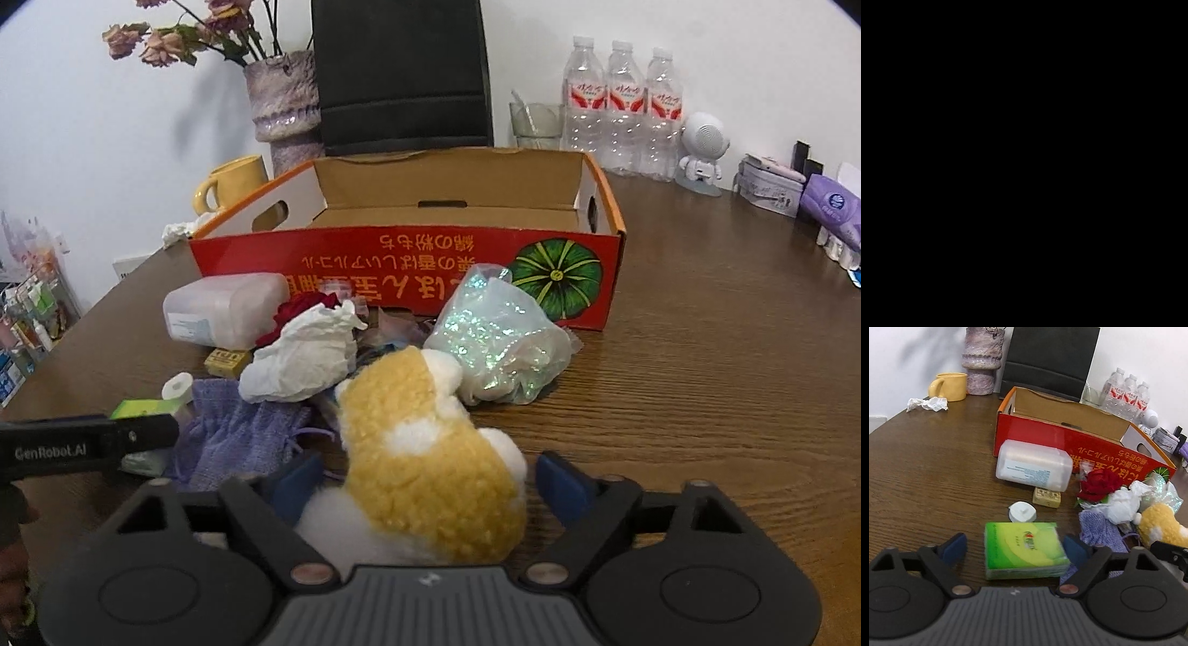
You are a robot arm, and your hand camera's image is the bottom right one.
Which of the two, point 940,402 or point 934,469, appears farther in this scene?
point 940,402

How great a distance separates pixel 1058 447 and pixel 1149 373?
680 millimetres

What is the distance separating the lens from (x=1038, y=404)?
1.389 ft

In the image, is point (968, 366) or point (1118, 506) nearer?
point (1118, 506)

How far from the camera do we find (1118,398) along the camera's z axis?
571 mm

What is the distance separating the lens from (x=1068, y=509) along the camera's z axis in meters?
0.222

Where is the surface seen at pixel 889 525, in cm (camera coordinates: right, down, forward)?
(-14.1, 3.9, 14.5)

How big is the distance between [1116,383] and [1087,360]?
0.171 m

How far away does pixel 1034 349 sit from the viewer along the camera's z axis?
1.439 feet

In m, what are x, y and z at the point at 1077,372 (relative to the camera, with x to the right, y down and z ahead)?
(0.158, -0.352, 0.478)

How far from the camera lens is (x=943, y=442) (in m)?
0.279

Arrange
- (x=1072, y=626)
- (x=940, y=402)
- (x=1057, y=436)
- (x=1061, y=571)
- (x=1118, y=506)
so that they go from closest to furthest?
1. (x=1072, y=626)
2. (x=1061, y=571)
3. (x=1118, y=506)
4. (x=1057, y=436)
5. (x=940, y=402)

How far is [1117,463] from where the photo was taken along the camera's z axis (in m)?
0.264

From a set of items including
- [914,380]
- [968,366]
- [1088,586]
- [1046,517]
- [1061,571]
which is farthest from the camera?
[914,380]

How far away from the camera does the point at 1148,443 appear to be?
35.6cm

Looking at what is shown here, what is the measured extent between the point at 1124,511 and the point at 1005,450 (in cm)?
14.5

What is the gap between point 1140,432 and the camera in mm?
391

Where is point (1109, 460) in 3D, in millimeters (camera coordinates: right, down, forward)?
(125, -40, 261)

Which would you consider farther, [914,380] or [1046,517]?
[914,380]

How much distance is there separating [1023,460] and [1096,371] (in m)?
0.610

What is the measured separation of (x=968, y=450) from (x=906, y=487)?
0.116 metres

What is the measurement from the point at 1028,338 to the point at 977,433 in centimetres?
36.8

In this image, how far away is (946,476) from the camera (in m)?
0.219
